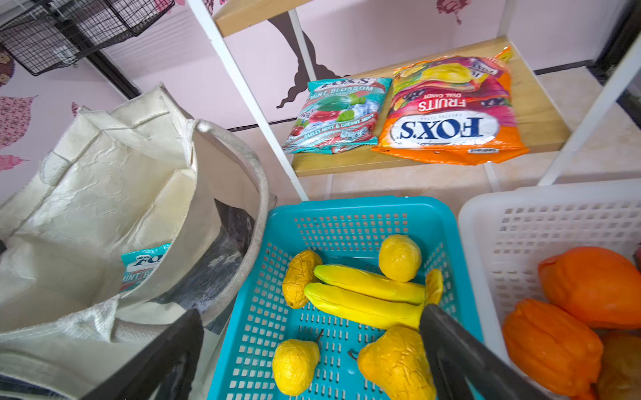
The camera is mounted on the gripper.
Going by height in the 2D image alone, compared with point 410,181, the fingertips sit lower.
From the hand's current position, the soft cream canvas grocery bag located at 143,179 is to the left.
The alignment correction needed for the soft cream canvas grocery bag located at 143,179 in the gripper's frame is 11.5 in to the left and 3.0 in down.
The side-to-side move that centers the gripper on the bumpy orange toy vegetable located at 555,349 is 8.3 in to the right.
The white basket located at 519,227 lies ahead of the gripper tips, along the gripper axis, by 5.9 in.
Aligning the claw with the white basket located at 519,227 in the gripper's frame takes 9.7 in to the right and 2.6 in down.
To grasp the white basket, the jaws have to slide right.
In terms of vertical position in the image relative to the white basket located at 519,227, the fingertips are further down.
